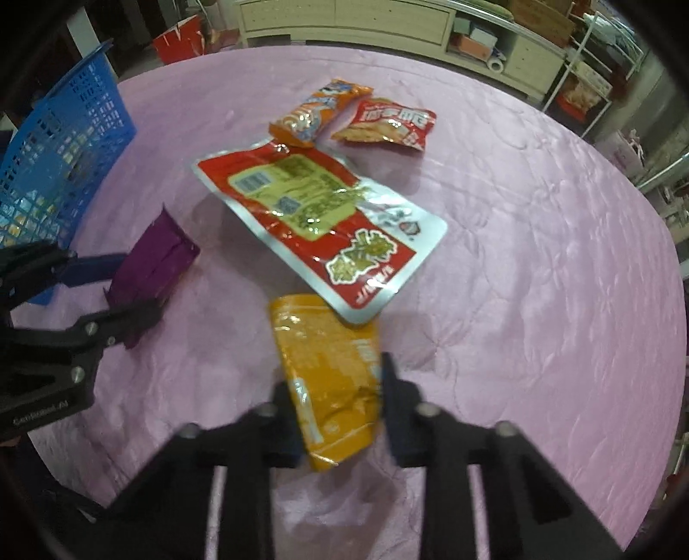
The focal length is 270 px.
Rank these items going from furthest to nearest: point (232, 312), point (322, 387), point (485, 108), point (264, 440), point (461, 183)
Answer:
point (485, 108), point (461, 183), point (232, 312), point (322, 387), point (264, 440)

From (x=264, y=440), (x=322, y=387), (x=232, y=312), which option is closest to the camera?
(x=264, y=440)

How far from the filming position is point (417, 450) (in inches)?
2.55

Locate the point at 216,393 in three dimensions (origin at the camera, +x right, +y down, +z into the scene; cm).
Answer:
(-5.8, 4.6, 10.2)

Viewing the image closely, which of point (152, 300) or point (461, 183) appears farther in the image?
point (461, 183)

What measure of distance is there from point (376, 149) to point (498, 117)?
5.33 inches

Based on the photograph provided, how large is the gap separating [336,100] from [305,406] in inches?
7.29

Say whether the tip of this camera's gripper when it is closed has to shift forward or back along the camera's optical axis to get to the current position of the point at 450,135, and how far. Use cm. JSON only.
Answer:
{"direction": "forward", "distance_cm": 2.1}

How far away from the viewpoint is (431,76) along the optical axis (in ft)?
0.58

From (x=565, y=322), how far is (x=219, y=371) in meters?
0.19

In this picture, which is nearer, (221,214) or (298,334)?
(298,334)

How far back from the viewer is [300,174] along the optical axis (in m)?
0.13

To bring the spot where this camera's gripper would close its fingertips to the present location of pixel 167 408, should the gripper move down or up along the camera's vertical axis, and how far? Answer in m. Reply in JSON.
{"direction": "down", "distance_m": 0.020}

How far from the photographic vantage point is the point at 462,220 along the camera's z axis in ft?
0.42

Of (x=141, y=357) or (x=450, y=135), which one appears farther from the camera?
(x=450, y=135)

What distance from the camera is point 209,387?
4.04 inches

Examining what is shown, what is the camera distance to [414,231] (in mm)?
119

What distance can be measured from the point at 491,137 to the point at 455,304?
5.63 inches

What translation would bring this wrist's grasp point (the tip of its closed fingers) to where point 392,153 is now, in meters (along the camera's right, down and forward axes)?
(0.028, -0.121, 0.013)

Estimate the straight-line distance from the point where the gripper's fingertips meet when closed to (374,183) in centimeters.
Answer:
9.6

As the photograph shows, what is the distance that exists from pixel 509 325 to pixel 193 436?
0.14 metres

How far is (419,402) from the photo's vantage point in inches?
3.27

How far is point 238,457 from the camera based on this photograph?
55mm

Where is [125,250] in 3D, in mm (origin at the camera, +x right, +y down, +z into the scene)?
(-137, -26, 121)

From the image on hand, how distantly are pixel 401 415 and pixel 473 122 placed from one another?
20.8 cm

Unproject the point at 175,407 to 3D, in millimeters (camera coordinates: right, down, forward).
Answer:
(-82, 55, 99)

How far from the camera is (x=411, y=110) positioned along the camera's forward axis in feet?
0.47
